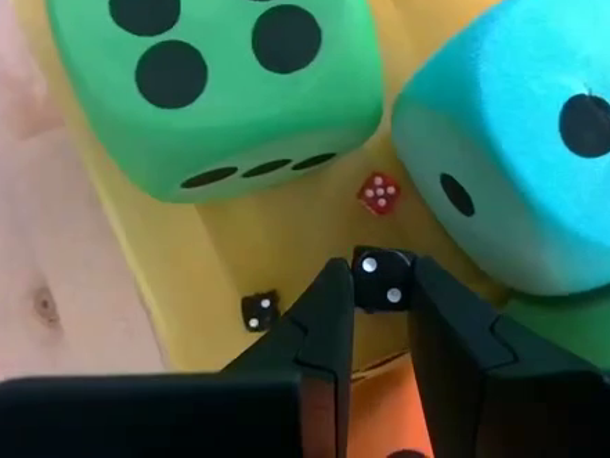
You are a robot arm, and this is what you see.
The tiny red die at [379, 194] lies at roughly 189 mm from the camera.
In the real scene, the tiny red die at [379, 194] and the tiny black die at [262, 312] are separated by 68 mm, point to point.
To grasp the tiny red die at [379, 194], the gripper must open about 16 mm.
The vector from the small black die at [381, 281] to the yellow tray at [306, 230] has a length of 91 mm.
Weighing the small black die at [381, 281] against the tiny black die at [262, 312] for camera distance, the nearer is the small black die.
